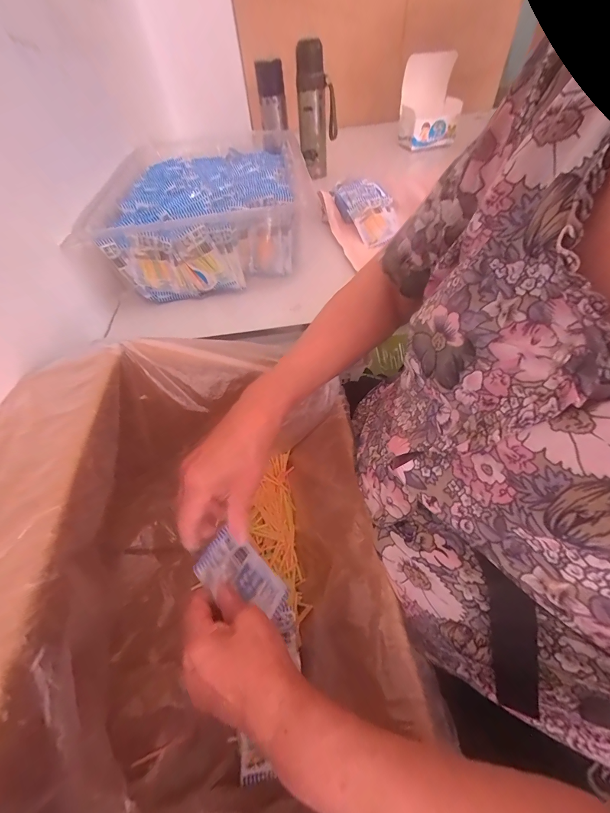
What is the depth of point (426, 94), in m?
0.852
